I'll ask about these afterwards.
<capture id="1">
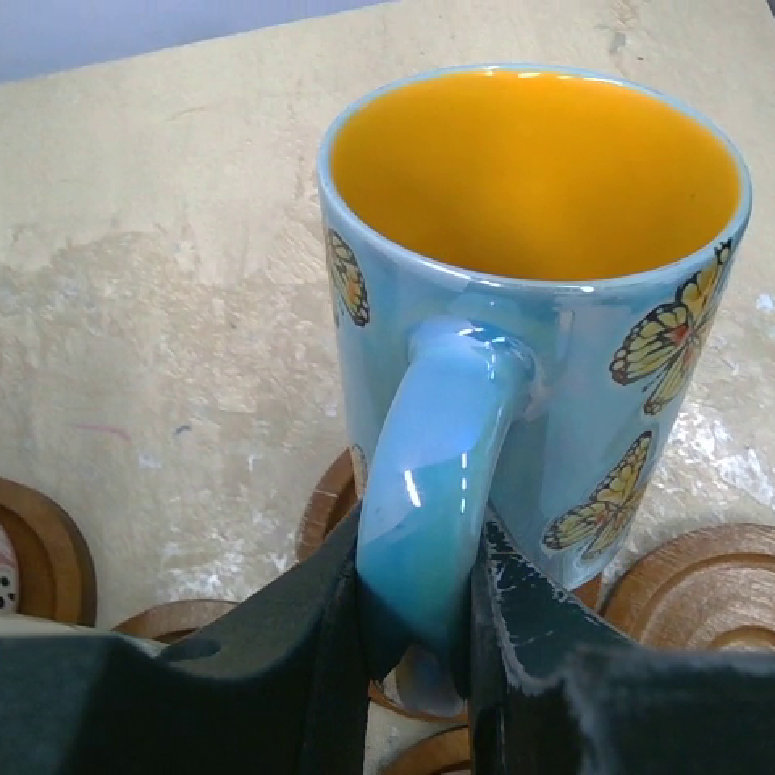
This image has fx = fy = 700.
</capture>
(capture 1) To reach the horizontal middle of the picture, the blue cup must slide left.
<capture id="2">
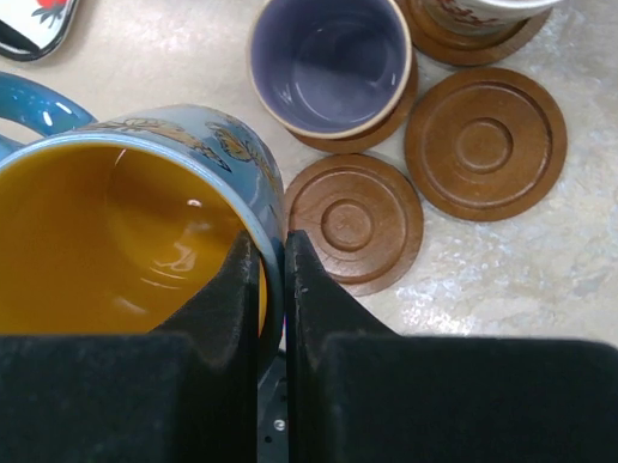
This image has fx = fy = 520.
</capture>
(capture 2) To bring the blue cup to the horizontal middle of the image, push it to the right.
